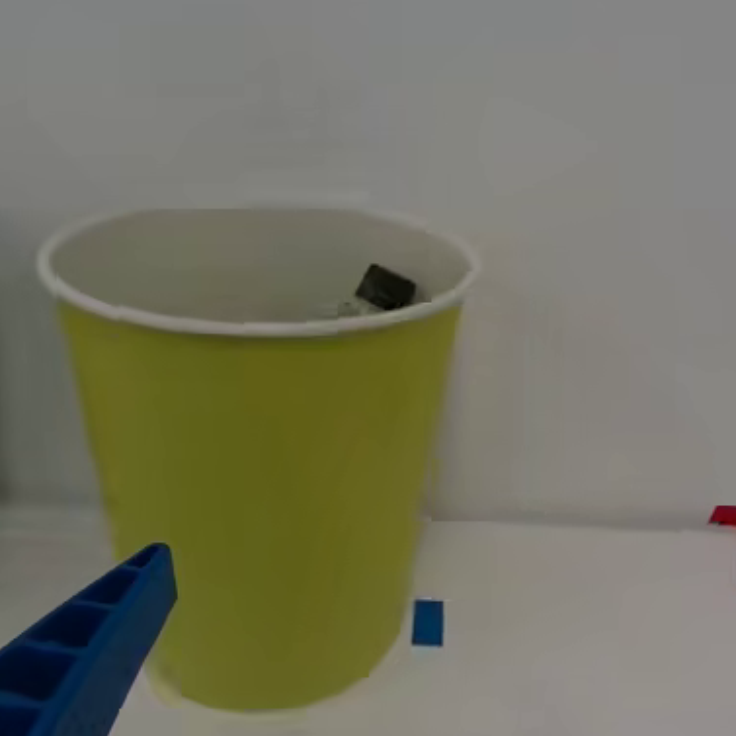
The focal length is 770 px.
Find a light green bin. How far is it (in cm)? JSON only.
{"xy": [268, 490], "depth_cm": 33.1}
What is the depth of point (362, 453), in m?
0.341
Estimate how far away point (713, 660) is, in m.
0.456
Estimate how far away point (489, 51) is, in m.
0.429
